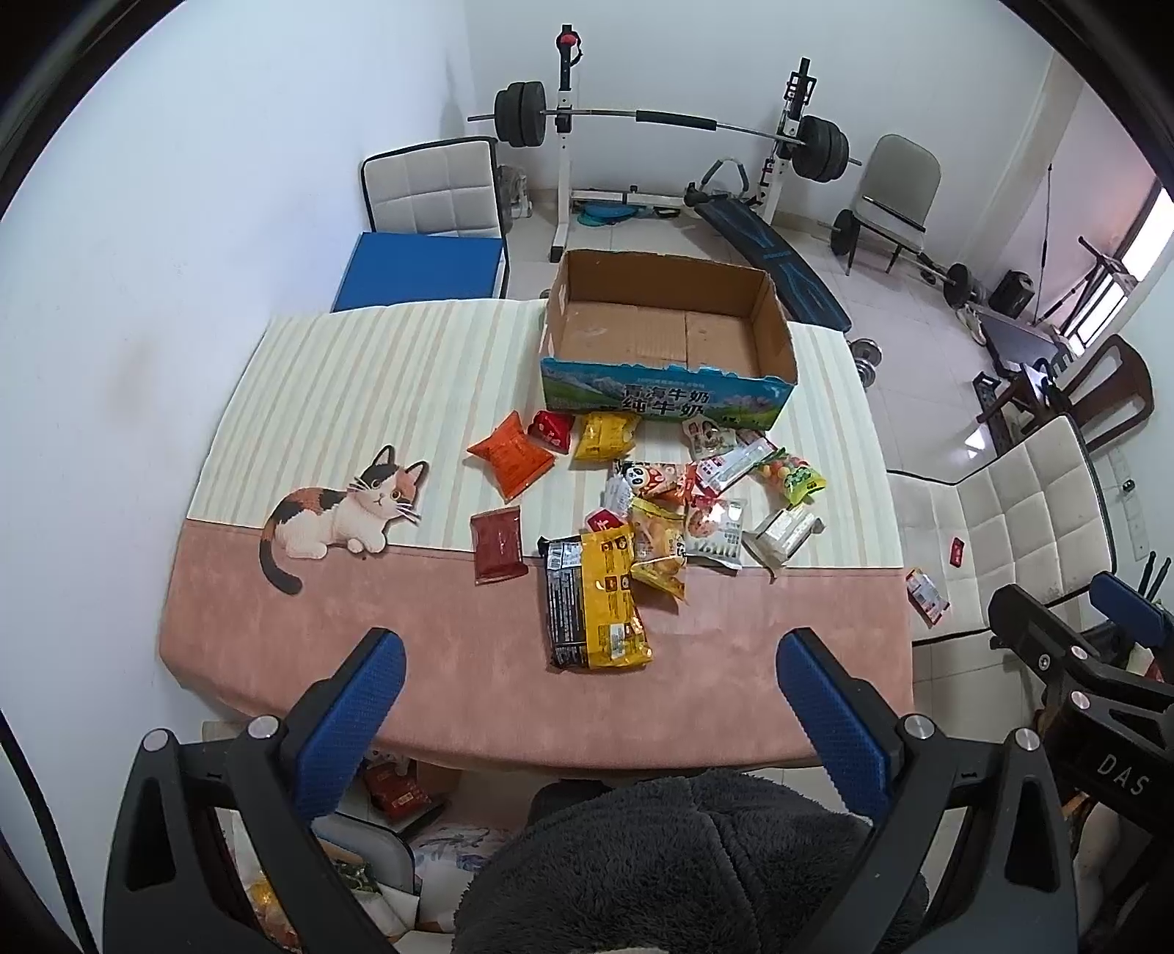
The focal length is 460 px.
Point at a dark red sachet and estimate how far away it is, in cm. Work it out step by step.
Pixel: (497, 545)
Edges: (492, 510), (502, 581)
Span in the image = sqrt((502 - 492)**2 + (581 - 510)**2) = 72 px
Physical span ~ 9.0 cm
Depth = focal length * physical span / span in the image = 460 * 9.0 / 72 = 57.5 cm
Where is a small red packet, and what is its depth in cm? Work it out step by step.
Pixel: (552, 428)
Edges: (527, 427), (572, 435)
Span in the image = sqrt((572 - 527)**2 + (435 - 427)**2) = 46 px
Physical span ~ 6.2 cm
Depth = focal length * physical span / span in the image = 460 * 6.2 / 46 = 62.0 cm
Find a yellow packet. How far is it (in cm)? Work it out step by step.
Pixel: (604, 435)
Edges: (579, 435), (635, 439)
Span in the image = sqrt((635 - 579)**2 + (439 - 435)**2) = 56 px
Physical span ~ 7.5 cm
Depth = focal length * physical span / span in the image = 460 * 7.5 / 56 = 61.6 cm
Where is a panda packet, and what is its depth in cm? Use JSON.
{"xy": [650, 478], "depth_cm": 58.4}
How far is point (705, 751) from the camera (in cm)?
45.3
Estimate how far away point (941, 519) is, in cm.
89.9
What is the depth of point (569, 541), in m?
0.55
